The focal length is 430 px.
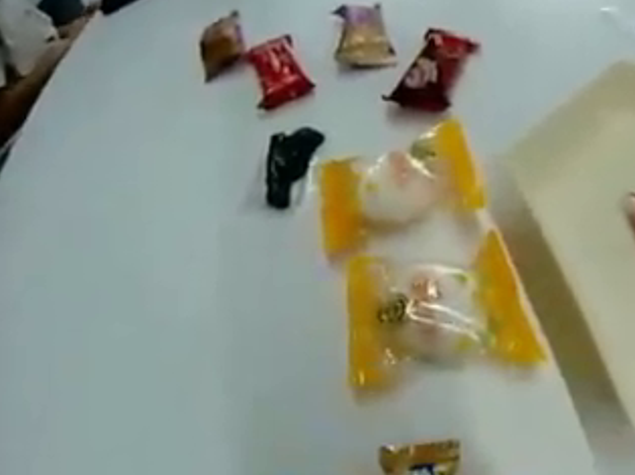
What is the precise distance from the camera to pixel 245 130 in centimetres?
25.0

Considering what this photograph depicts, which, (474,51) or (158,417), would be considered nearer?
(158,417)

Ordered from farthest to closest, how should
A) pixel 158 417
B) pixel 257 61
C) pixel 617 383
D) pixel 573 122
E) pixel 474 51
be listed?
pixel 257 61, pixel 474 51, pixel 573 122, pixel 158 417, pixel 617 383

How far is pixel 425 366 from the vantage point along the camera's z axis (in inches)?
5.79

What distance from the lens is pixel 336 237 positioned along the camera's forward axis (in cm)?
18.0

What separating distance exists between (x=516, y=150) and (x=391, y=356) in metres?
0.114

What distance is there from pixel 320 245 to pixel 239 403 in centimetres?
7.5

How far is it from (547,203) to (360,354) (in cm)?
10.3

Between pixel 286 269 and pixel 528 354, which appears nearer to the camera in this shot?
pixel 528 354

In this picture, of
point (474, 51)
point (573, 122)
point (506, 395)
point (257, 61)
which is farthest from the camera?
point (257, 61)

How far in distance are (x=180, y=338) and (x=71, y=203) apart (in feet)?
0.518

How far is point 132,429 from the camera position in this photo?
163 mm

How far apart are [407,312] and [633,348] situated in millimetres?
89

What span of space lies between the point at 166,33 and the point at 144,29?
62 mm

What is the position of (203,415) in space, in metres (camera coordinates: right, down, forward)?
(-0.049, 0.069, 0.159)

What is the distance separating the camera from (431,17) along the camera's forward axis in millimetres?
288

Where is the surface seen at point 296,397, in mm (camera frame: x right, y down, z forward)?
(-10, 59, 154)

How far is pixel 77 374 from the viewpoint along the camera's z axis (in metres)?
0.187

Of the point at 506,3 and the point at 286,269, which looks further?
the point at 506,3

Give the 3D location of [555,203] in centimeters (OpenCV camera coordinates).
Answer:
(10.1, -1.7, 16.5)

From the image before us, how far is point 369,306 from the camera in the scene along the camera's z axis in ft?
0.510

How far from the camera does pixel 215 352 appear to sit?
17.3cm

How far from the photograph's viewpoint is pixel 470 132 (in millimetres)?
209
